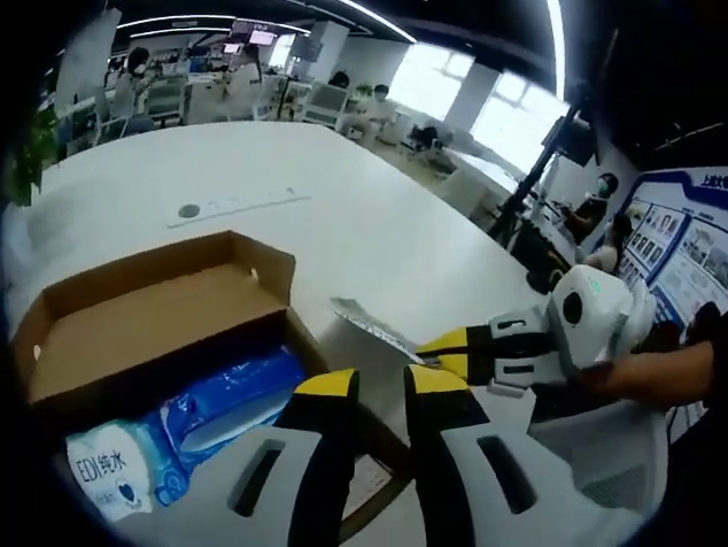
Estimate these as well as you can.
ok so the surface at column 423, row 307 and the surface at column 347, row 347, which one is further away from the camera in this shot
surface at column 423, row 307
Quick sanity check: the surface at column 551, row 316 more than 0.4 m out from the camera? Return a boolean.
False
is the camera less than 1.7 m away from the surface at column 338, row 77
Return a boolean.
False
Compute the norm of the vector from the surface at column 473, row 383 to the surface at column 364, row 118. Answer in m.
3.492
